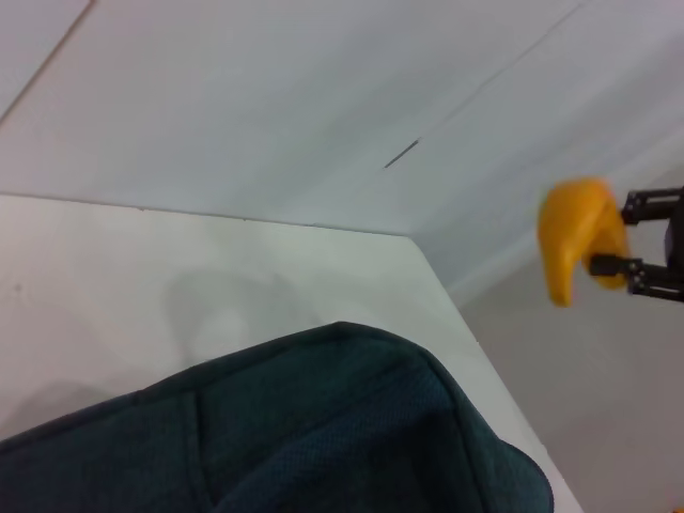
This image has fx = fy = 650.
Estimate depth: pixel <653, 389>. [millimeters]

1374

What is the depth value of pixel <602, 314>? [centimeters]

140.2

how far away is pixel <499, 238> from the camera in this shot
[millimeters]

1153

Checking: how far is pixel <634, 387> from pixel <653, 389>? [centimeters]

3.7

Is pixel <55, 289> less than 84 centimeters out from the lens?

yes

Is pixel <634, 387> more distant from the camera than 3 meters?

no

